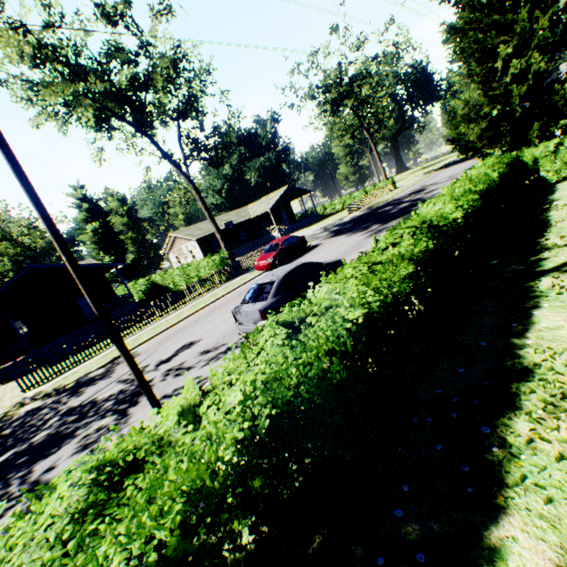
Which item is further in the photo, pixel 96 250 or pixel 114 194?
pixel 114 194

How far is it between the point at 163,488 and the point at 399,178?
262ft

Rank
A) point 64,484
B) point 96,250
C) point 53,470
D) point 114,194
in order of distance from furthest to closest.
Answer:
point 114,194 → point 96,250 → point 53,470 → point 64,484

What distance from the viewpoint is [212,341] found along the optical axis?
420 inches

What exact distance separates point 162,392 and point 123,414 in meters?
1.11

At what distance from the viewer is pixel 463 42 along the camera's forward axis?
16.4 metres

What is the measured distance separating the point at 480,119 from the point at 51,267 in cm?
3074

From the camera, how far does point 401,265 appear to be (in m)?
4.95

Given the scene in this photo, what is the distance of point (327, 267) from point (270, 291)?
2663mm

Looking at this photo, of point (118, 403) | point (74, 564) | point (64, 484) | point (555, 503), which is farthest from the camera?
point (118, 403)

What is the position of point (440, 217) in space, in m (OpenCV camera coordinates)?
(3.63, -1.51, 6.58)

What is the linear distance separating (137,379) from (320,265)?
21.8 feet

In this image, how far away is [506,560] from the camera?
2433mm

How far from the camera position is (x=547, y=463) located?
2.97 metres

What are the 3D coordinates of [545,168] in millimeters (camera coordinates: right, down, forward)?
(11400, -5033, 12444)

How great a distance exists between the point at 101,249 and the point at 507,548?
2797 inches

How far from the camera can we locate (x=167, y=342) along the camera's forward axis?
42.7 feet

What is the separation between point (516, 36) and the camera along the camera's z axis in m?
14.4

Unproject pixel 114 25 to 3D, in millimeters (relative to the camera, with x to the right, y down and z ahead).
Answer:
(-9104, -13895, 15355)

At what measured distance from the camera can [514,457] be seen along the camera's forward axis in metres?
3.14

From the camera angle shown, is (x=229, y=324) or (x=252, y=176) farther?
(x=252, y=176)

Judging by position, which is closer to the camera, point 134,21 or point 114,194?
point 134,21

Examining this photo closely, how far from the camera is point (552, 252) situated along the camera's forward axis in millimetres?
7043
